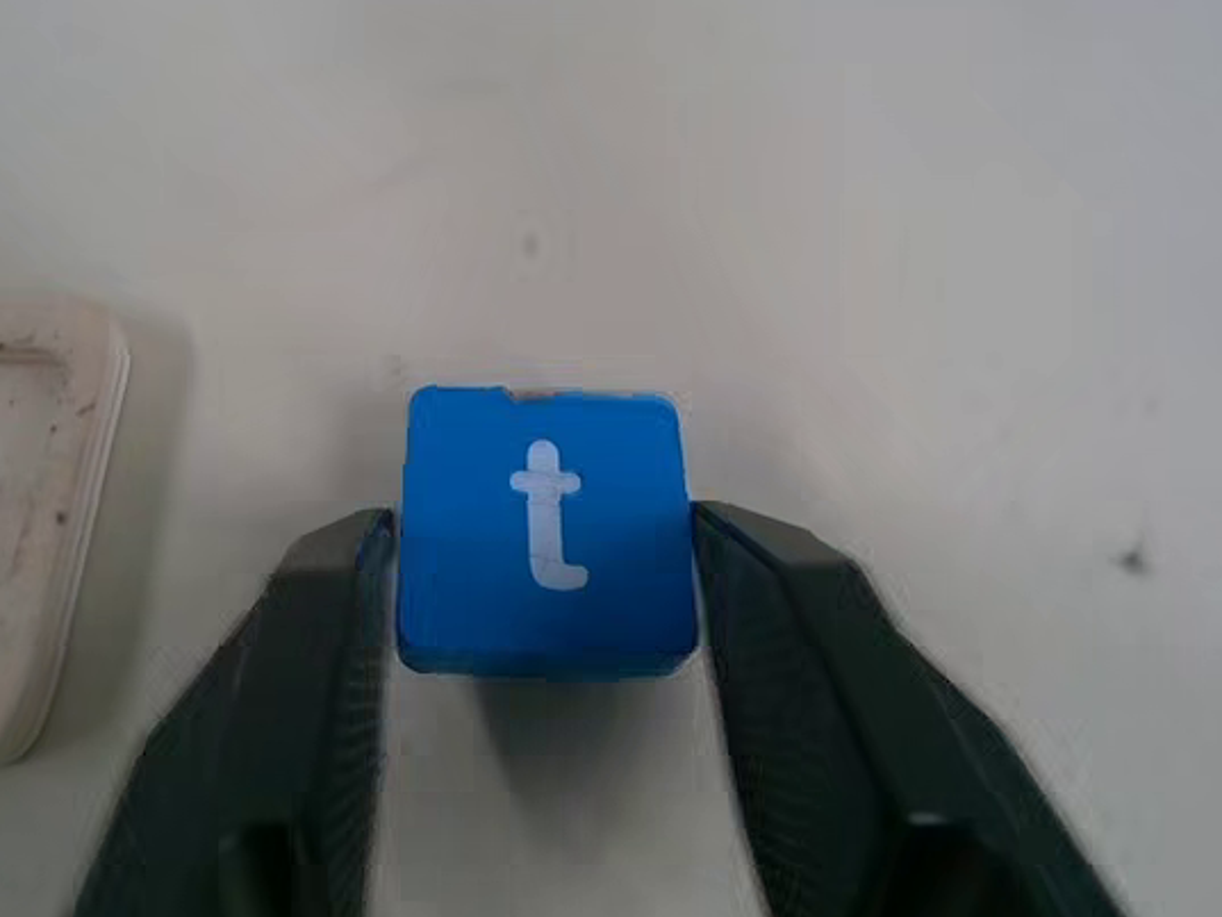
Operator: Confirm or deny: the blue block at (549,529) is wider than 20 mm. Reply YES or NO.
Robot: YES.
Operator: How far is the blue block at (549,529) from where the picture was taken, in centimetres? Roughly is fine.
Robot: 10
